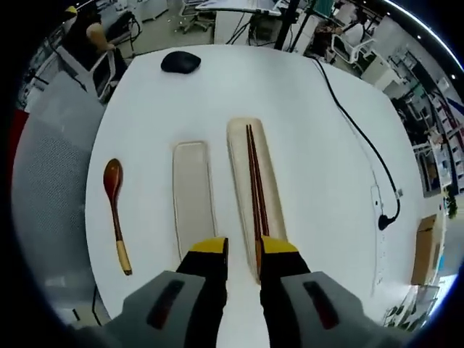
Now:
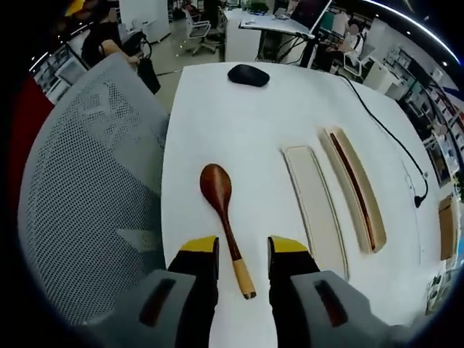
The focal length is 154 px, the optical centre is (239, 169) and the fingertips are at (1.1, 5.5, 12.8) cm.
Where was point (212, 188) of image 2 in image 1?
[110, 181]
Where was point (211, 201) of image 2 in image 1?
[107, 192]
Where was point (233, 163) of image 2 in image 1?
[129, 159]
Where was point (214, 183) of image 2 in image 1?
[112, 177]
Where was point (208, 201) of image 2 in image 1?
[106, 191]
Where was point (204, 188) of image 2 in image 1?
[105, 180]
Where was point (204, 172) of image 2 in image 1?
[107, 166]
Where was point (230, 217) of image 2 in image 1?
[117, 205]
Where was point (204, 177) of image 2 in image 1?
[107, 170]
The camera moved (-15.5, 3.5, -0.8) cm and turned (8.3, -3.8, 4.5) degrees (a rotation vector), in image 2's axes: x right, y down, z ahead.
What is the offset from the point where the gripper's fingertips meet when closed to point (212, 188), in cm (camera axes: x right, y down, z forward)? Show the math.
Match in image 1: (110, 181)
Lens distortion: too large to triangulate
Estimated depth ≈ 18.9 cm
Right of the camera = (x − centre x) × depth / focal length = (212 − 239) × 18.9 / 154 = -3.3 cm
Down from the camera = (y − centre y) × depth / focal length = (188 − 169) × 18.9 / 154 = 2.3 cm
Offset = (right, down, depth) − fingertips = (-3.3, 2.3, 18.9) − (1.1, 5.5, 12.8) = (-4.4, -3.2, 6.1) cm
Would closing now pinch that exact spot? no
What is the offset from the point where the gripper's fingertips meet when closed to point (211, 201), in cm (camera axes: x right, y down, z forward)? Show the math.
Match in image 1: (107, 192)
Lens distortion: too large to triangulate
Estimated depth ≈ 18.4 cm
Right of the camera = (x − centre x) × depth / focal length = (211 − 239) × 18.4 / 154 = -3.3 cm
Down from the camera = (y − centre y) × depth / focal length = (201 − 169) × 18.4 / 154 = 3.8 cm
Offset = (right, down, depth) − fingertips = (-3.3, 3.8, 18.4) − (1.1, 5.5, 12.8) = (-4.4, -1.7, 5.6) cm
Would closing now pinch that exact spot? no
